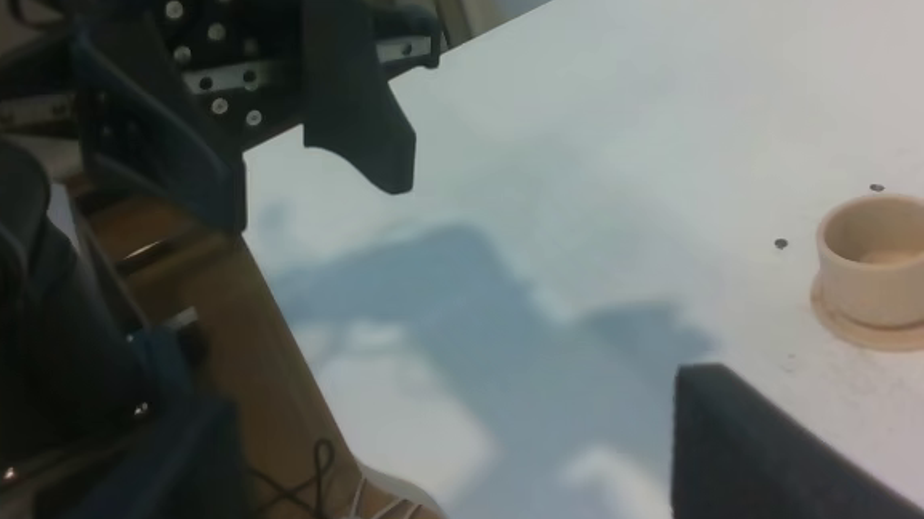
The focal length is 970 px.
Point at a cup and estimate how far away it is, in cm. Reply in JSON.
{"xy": [875, 252], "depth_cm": 46.5}
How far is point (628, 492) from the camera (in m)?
0.427
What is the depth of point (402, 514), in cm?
45.7
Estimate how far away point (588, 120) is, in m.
0.686
